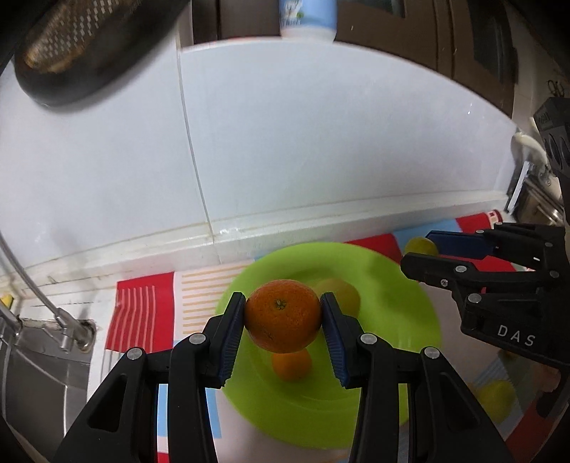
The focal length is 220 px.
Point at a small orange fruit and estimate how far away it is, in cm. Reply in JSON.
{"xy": [281, 315], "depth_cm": 9.4}
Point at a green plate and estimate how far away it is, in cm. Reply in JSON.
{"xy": [311, 412], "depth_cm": 12.9}
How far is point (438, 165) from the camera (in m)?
0.252
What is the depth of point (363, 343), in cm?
7.1
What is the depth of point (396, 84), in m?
0.169
